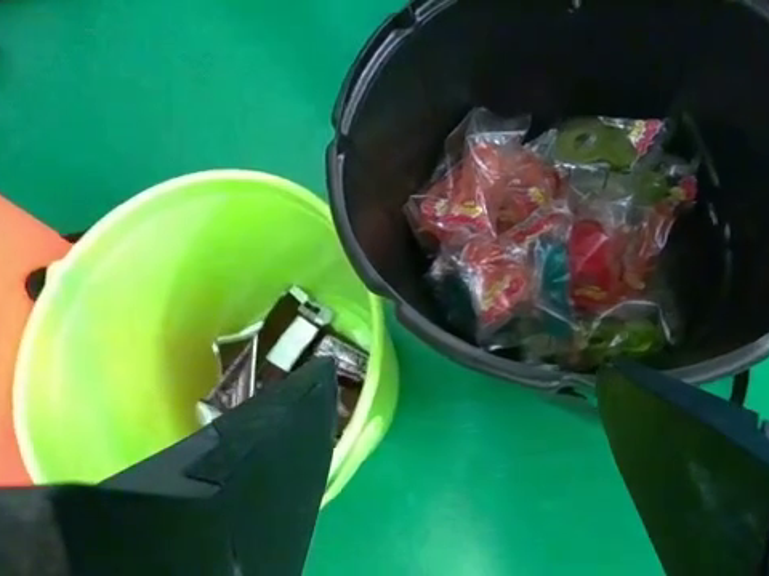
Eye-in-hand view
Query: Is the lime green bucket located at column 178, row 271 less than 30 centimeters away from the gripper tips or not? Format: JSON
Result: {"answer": true}
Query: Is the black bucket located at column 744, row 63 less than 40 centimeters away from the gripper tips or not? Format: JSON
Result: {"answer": true}
